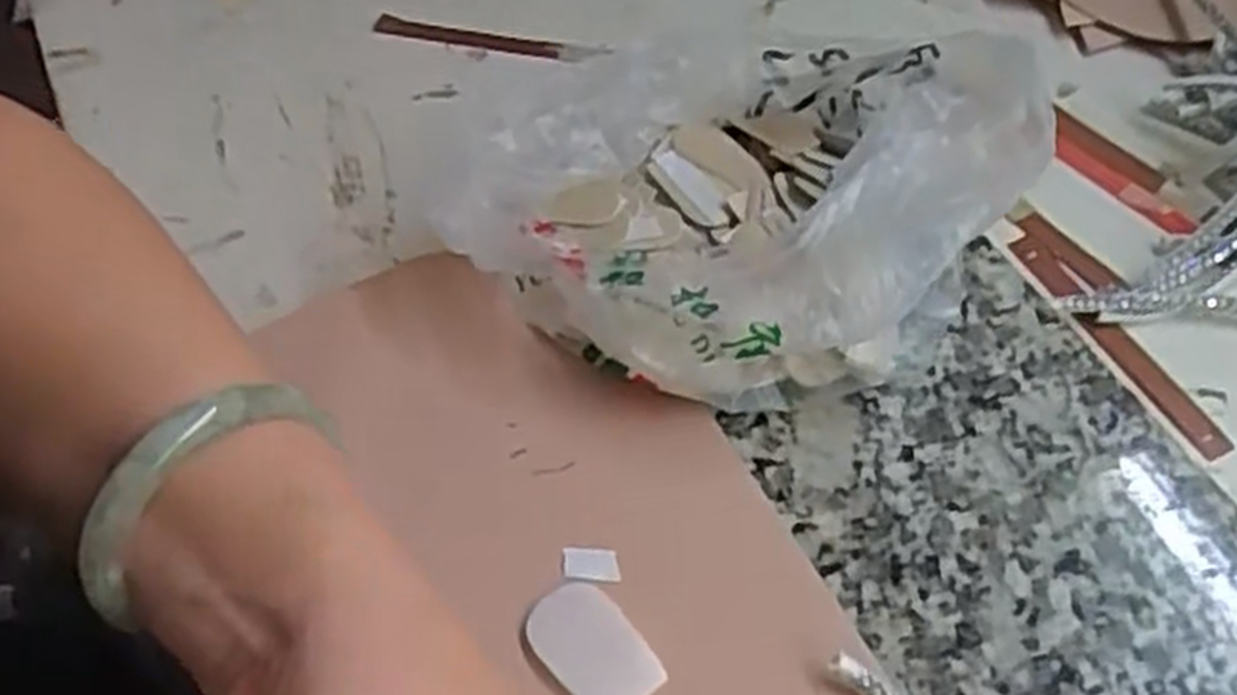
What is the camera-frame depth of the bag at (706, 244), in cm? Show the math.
Edge pixels: (439, 182), (1051, 162)
Actual size across the line of sight ≈ 20.5 cm
Size in pixels = √((1051 − 439)² + (182 − 162)²) = 612 px
Focal length ≈ 1180 px
Depth = focal length × actual size ÷ size in pixels = 1180 × 20.5 ÷ 612 = 39.5 cm
